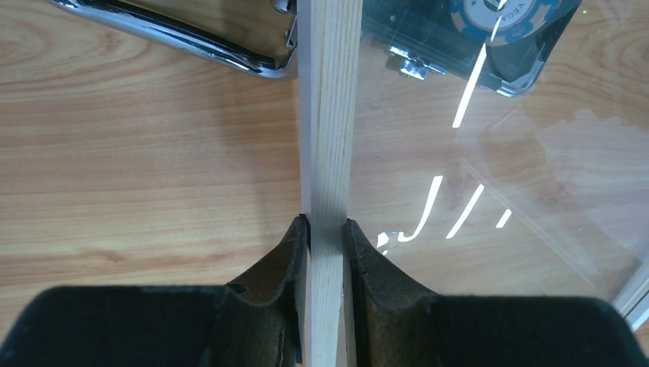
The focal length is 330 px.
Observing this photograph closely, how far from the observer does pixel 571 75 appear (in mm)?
197

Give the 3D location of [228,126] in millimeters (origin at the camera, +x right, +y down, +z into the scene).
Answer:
(-51, -30, 166)

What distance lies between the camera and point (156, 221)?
0.181 metres

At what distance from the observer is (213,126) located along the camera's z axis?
16.4cm

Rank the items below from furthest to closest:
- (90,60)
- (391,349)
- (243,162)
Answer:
(243,162) → (90,60) → (391,349)

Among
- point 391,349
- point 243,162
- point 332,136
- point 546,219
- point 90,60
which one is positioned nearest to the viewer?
point 391,349

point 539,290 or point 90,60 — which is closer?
point 90,60

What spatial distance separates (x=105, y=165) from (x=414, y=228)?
18.5cm

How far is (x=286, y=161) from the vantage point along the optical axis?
182 mm

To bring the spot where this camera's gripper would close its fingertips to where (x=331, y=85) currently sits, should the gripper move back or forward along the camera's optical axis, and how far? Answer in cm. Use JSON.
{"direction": "back", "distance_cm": 4.5}

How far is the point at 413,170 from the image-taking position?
0.204 metres

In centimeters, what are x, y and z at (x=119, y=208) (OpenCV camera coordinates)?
(-11.1, 1.1, 17.3)

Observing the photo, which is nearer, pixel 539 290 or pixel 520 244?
pixel 520 244

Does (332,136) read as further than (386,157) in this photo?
No

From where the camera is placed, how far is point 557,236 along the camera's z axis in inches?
10.59

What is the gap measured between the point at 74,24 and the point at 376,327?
0.163 metres

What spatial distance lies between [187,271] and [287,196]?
79 millimetres

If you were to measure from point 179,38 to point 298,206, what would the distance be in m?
0.105

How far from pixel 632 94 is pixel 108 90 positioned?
0.306 meters

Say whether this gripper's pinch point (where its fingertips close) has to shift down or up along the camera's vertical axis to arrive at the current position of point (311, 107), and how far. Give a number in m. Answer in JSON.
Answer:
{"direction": "up", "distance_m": 0.043}

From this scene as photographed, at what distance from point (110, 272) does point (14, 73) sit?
0.111m

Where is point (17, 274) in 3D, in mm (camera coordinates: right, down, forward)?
(-170, 48, 177)

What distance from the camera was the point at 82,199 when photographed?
16.6cm

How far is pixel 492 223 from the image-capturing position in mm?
244

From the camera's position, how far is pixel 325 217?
0.426 feet

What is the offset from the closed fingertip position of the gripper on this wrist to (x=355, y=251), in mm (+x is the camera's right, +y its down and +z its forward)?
(9, 2, -48)

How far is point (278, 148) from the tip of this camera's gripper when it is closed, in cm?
5.4
